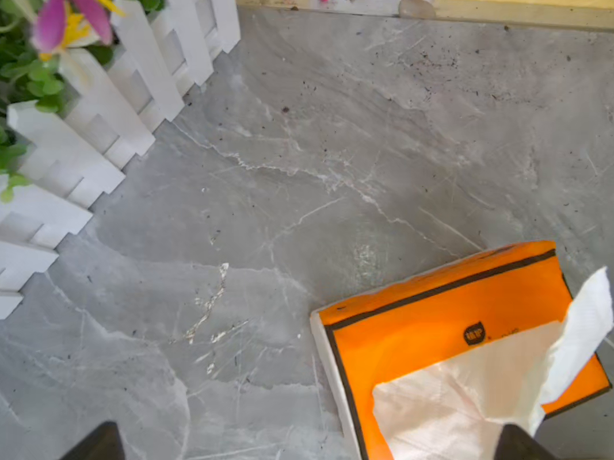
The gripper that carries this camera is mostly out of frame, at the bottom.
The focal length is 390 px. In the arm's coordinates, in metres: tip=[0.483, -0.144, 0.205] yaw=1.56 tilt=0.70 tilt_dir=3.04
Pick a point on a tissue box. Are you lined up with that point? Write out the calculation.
Tissue box: pixel (382, 334)
Going straight down, the gripper lands at: (284, 364)
Offset right in the picture ≈ 0.053 m
Offset up in the picture ≈ 0.022 m
Picture right, in the arm's axes = (cos(yaw), sin(yaw)) = (cos(1.56), sin(1.56)) = (0.011, 1.000)
Picture up, in the arm's axes = (-sin(yaw), cos(yaw)) = (-1.000, 0.011)
Move = offset right * picture right + offset up * picture up = 0.053 * (0.011, 1.000) + 0.022 * (-1.000, 0.011) = (-0.021, 0.053) m
Goal = tip + move = (0.483, -0.144) + (-0.021, 0.053) = (0.462, -0.091) m
Length of the move = sqrt((-0.021)^2 + 0.053^2) = 0.057 m
Lined up (within 0.02 m)? 0.057 >= 0.02, so no
